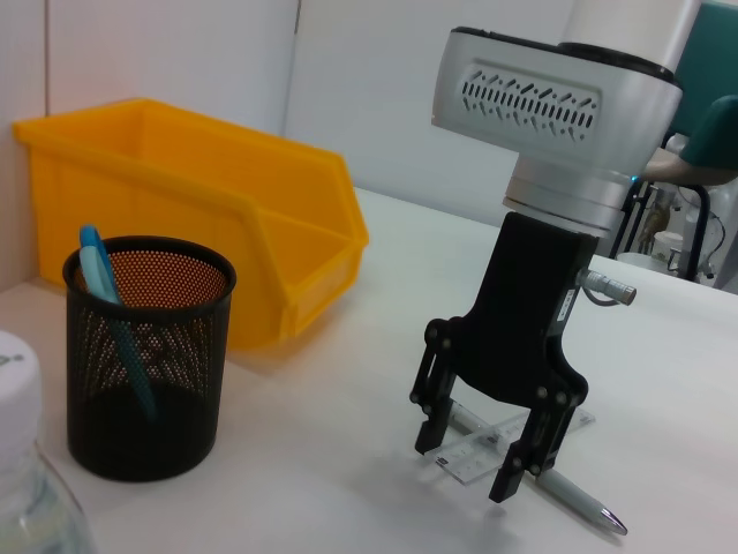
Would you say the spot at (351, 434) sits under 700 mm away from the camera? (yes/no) Yes
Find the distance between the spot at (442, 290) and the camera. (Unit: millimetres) It's roughly 640 mm from the lens.
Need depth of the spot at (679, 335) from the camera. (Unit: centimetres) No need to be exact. 64 cm.
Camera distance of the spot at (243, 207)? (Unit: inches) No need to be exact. Its depth is about 17 in.
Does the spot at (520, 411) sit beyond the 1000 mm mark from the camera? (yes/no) No
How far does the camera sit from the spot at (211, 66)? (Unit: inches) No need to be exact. The spot at (211, 66) sits about 27 in away.
